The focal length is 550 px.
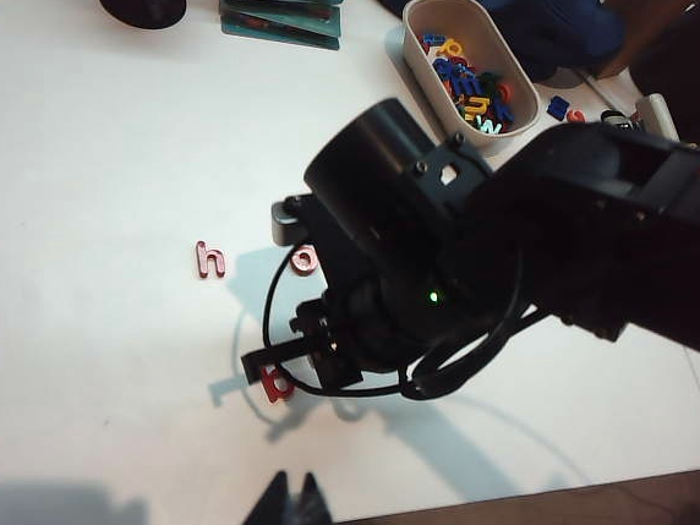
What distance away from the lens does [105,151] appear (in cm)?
48.0

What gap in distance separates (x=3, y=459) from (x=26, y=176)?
218 millimetres

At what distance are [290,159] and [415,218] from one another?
31.7cm

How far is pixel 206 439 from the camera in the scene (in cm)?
40.1

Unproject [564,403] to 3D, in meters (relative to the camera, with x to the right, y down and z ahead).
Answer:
(0.199, 0.131, 0.517)

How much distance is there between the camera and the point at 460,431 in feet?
1.541

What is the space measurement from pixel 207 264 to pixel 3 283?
14.5cm

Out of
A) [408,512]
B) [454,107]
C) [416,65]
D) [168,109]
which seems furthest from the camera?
[416,65]

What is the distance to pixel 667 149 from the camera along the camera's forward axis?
201 millimetres

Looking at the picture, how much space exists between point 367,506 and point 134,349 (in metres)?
0.211

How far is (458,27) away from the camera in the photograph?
0.668m

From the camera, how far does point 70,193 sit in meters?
0.452

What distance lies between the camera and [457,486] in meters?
0.447

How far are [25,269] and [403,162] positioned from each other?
0.317 metres

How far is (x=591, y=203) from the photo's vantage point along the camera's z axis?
0.182 metres

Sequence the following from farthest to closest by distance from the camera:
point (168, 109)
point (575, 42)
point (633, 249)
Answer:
point (575, 42)
point (168, 109)
point (633, 249)

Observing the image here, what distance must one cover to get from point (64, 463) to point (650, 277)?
0.364m

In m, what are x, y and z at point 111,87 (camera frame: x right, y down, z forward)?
(-0.217, -0.160, 0.511)

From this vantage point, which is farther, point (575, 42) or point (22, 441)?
point (575, 42)

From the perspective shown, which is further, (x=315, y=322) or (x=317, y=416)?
(x=317, y=416)

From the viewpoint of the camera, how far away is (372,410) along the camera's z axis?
1.486 ft

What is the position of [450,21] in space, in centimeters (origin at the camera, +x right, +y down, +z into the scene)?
(11.9, -28.5, 66.4)

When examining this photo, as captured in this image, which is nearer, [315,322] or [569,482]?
[315,322]
